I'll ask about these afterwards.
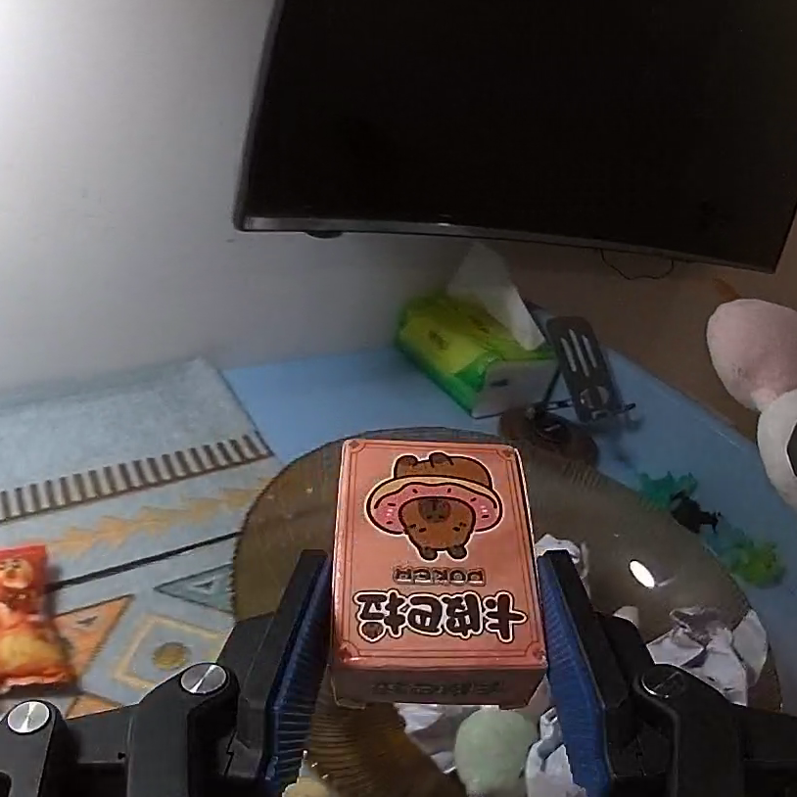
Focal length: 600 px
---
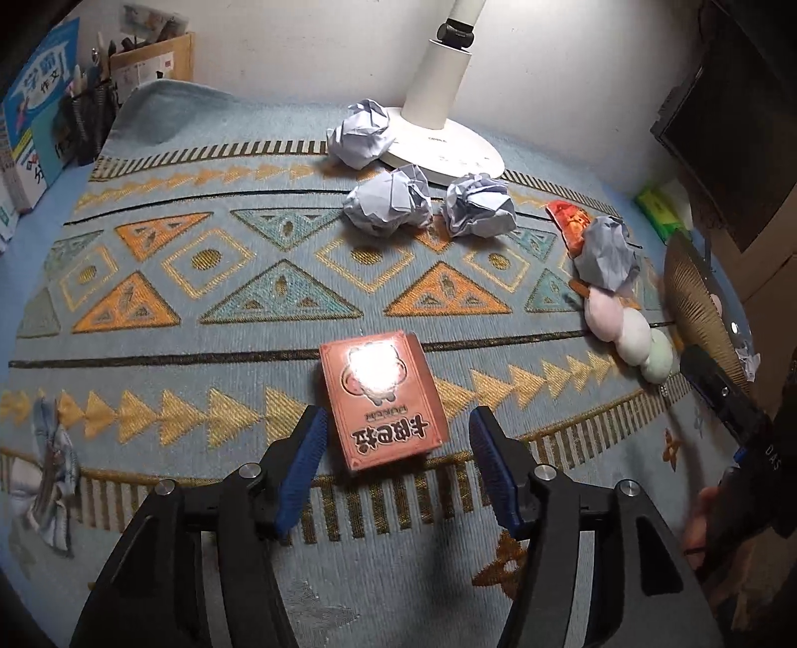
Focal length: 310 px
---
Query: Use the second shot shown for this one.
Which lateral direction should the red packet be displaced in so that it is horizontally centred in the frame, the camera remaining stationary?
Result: left
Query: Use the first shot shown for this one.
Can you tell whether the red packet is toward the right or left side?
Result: left
